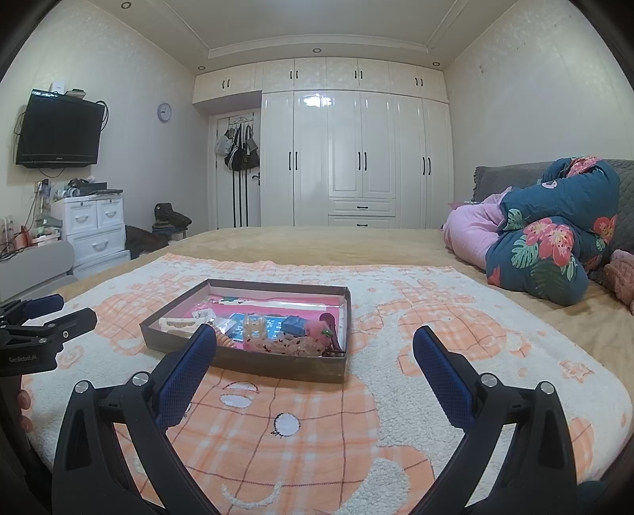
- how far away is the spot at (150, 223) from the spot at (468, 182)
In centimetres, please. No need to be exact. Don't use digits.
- three hundred forty-three centimetres
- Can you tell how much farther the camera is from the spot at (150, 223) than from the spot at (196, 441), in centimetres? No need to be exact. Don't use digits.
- one hundred ninety-four centimetres
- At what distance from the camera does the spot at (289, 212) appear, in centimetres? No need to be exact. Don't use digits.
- two hundred seventy-eight centimetres
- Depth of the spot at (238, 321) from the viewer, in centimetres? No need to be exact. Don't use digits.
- thirty-nine centimetres
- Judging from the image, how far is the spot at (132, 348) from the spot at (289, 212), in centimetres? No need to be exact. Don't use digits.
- two hundred sixty centimetres
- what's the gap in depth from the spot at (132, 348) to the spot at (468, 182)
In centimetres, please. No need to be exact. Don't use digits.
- one hundred ninety-two centimetres
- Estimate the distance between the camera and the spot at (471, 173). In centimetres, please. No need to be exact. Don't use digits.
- two hundred twelve centimetres
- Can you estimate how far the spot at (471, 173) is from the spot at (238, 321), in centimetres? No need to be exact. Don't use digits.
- two hundred seventy-three centimetres
